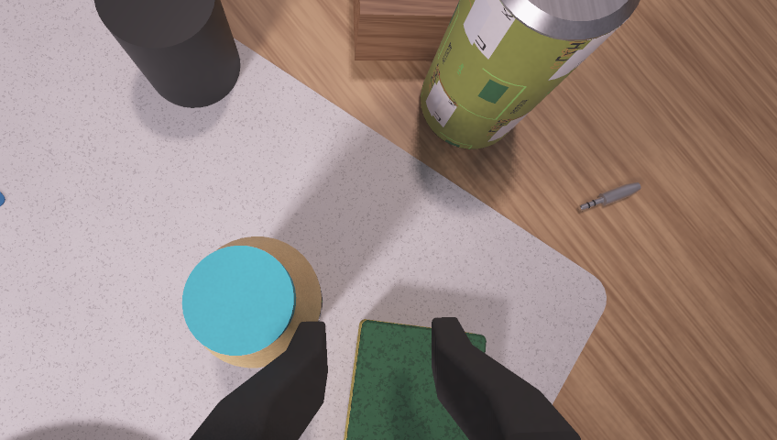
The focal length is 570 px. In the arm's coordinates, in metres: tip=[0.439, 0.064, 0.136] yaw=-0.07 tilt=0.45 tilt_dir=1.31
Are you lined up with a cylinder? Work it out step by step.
Cylinder: at (177, 46)
Going straight down, the gripper lands at: (363, 334)
Offset right in the picture ≈ -0.075 m
Offset up in the picture ≈ 0.117 m
Picture right, in the arm's axes = (cos(yaw), sin(yaw)) = (cos(-0.07), sin(-0.07)) = (0.998, -0.070)
Picture up, in the arm's axes = (-sin(yaw), cos(yaw)) = (0.070, 0.998)
Move = offset right · picture right + offset up · picture up = -0.075 · (0.998, -0.070) + 0.117 · (0.070, 0.998) = (-0.067, 0.122) m
Target = tip + move = (0.439, 0.064) + (-0.067, 0.122) = (0.372, 0.186) m
Distance to move = √((-0.067)² + 0.122²) = 0.139 m
Lined up (within 0.02 m)? 0.139 ≥ 0.02, so no
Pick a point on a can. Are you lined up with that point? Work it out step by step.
Can: at (508, 61)
Going straight down, the gripper lands at: (363, 334)
Offset right in the picture ≈ 0.047 m
Offset up in the picture ≈ 0.097 m
Picture right, in the arm's axes = (cos(yaw), sin(yaw)) = (cos(-0.07), sin(-0.07)) = (0.998, -0.070)
Picture up, in the arm's axes = (-sin(yaw), cos(yaw)) = (0.070, 0.998)
Move = offset right · picture right + offset up · picture up = 0.047 · (0.998, -0.070) + 0.097 · (0.070, 0.998) = (0.054, 0.094) m
Target = tip + move = (0.439, 0.064) + (0.054, 0.094) = (0.493, 0.158) m
Distance to move = √(0.054² + 0.094²) = 0.108 m
Lined up (within 0.02 m)? 0.108 ≥ 0.02, so no
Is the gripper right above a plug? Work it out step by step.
Plug: at (612, 195)
Going straight down, the gripper lands at: (363, 334)
Offset right in the picture ≈ 0.136 m
Offset up in the picture ≈ 0.067 m
Picture right, in the arm's axes = (cos(yaw), sin(yaw)) = (cos(-0.07), sin(-0.07)) = (0.998, -0.070)
Picture up, in the arm's axes = (-sin(yaw), cos(yaw)) = (0.070, 0.998)
Move = offset right · picture right + offset up · picture up = 0.136 · (0.998, -0.070) + 0.067 · (0.070, 0.998) = (0.140, 0.057) m
Target = tip + move = (0.439, 0.064) + (0.140, 0.057) = (0.579, 0.121) m
Distance to move = √(0.140² + 0.057²) = 0.151 m
Lined up (within 0.02 m)? 0.151 ≥ 0.02, so no
